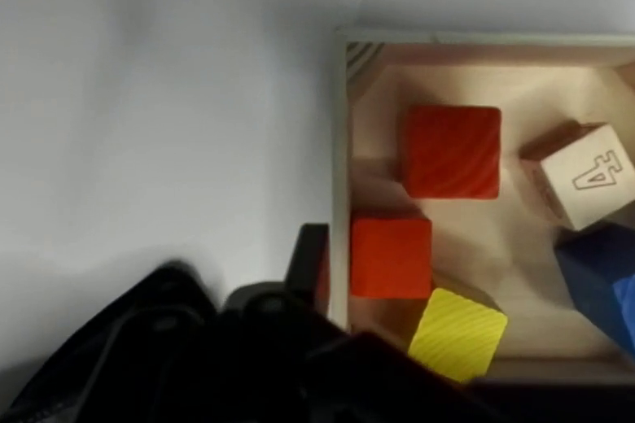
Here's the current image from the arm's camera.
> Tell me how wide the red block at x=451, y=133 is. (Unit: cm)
3.4 centimeters
